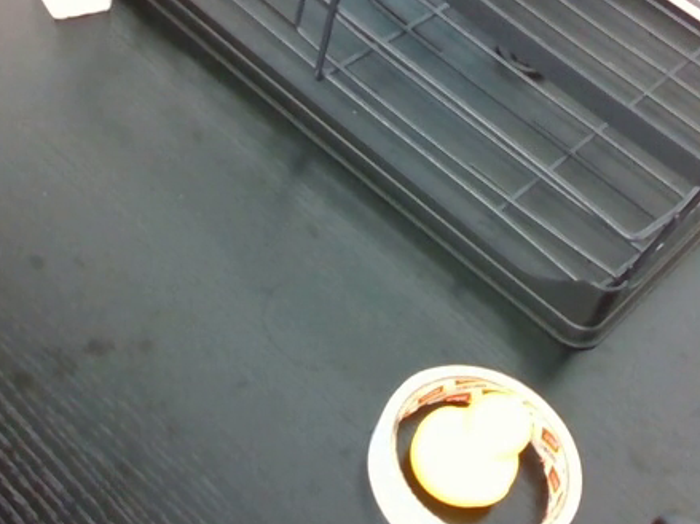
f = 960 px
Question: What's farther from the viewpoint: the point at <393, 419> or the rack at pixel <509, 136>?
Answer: The rack at pixel <509, 136>.

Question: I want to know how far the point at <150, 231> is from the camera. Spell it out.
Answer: Four hundred seventy-three millimetres.

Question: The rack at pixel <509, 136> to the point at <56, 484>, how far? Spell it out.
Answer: Three hundred twenty-one millimetres.

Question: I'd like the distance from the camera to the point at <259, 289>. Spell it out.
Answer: Four hundred sixty-six millimetres.

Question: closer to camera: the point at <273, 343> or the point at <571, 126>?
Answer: The point at <273, 343>.

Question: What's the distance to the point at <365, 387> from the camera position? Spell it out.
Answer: Four hundred forty-four millimetres.

